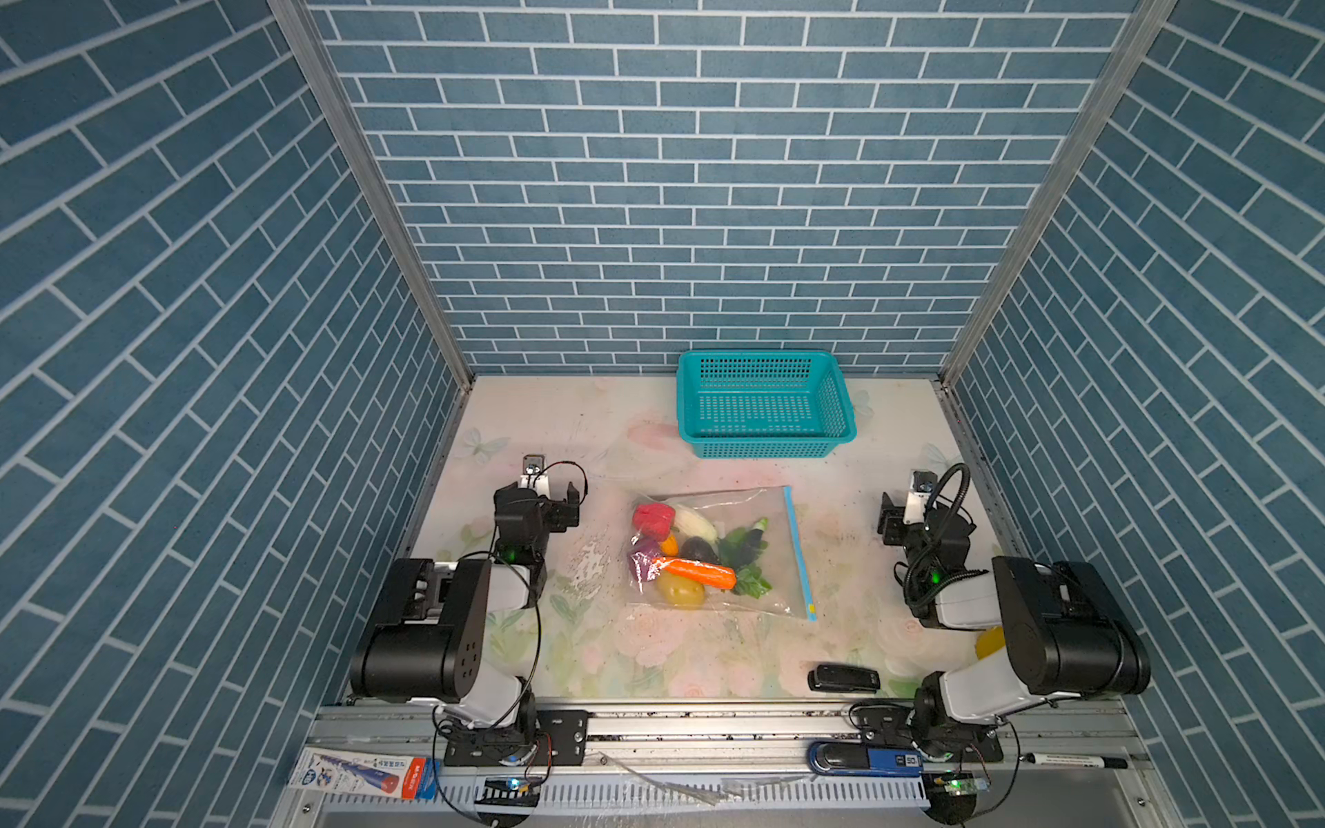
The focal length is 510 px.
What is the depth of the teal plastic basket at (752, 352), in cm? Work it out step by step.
Endpoints: (676, 357), (829, 348)
Physical size ≈ 34.3 cm
Apparent size = √((829 - 676)² + (357 - 348)²) = 153 px
Depth = focal length × physical size / apparent size = 510 × 34.3 / 153 = 114.3 cm
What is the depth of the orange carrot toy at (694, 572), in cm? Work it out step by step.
Endpoints: (652, 563), (737, 582)
Physical size ≈ 14.5 cm
Apparent size = √((737 - 652)² + (582 - 563)²) = 87 px
Depth = focal length × physical size / apparent size = 510 × 14.5 / 87 = 85.0 cm
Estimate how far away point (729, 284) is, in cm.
107.4
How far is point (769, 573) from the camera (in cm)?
91.5
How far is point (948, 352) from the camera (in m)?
1.225
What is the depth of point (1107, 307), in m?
0.800
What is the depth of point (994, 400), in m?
1.102
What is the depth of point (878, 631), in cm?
85.9
